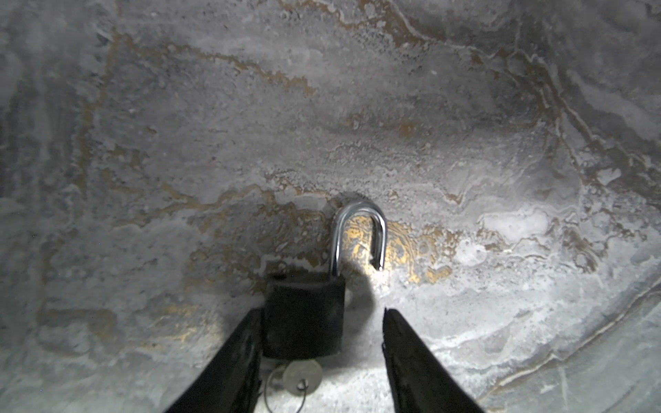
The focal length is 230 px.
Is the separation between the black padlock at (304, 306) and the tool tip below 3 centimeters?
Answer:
yes
